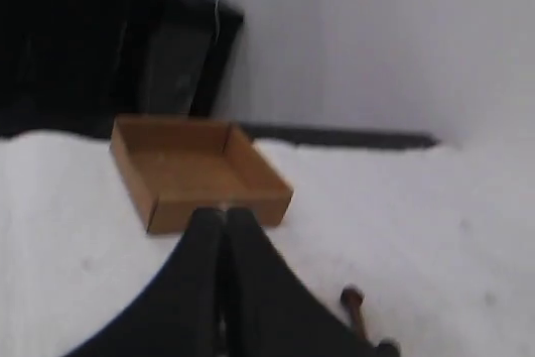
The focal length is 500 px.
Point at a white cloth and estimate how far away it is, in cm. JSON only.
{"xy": [12, 210], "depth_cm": 43.6}
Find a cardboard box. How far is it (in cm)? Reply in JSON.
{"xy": [173, 214], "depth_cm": 45.5}
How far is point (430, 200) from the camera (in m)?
0.698
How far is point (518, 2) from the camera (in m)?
0.762
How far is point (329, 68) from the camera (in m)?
1.174
